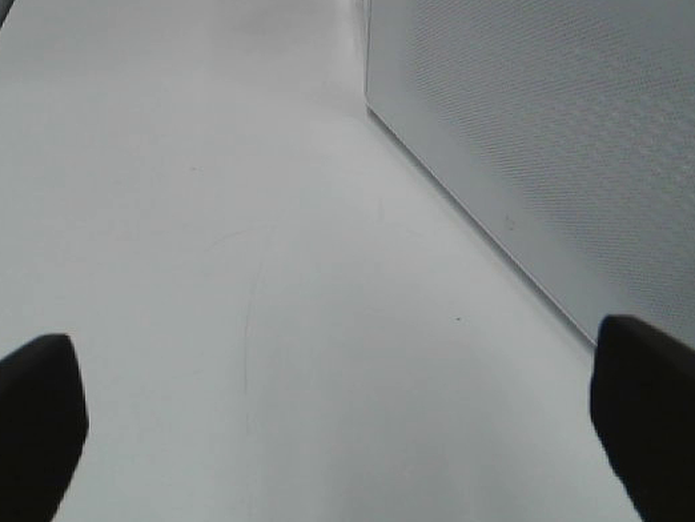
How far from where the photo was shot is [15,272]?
1.438ft

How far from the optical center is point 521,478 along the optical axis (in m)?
0.358

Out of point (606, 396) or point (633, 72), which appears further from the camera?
point (633, 72)

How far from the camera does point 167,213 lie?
471mm

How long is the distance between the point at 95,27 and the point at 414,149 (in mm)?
344

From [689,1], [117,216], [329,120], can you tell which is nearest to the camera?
[689,1]

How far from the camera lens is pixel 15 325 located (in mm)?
412

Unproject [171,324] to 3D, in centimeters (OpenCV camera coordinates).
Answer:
(-11.1, 4.0, 41.3)

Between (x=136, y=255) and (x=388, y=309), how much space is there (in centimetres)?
17.5

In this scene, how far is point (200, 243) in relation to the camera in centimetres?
45.5

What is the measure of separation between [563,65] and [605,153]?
0.160 ft

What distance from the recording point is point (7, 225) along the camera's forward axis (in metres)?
0.463

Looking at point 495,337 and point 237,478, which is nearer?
point 237,478

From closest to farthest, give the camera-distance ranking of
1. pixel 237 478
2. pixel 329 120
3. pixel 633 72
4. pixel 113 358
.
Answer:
1. pixel 633 72
2. pixel 237 478
3. pixel 113 358
4. pixel 329 120

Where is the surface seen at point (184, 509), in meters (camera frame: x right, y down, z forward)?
(-0.084, 0.127, 0.345)

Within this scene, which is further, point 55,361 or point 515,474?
point 515,474

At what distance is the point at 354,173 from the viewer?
49.8 cm

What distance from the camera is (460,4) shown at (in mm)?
380

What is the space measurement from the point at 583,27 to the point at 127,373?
31.1cm

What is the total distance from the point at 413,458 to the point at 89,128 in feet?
1.196

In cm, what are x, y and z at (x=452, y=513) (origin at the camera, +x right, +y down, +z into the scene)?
(5.4, 12.9, 34.6)

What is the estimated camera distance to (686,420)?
0.319ft

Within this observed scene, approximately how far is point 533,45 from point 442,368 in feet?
0.620
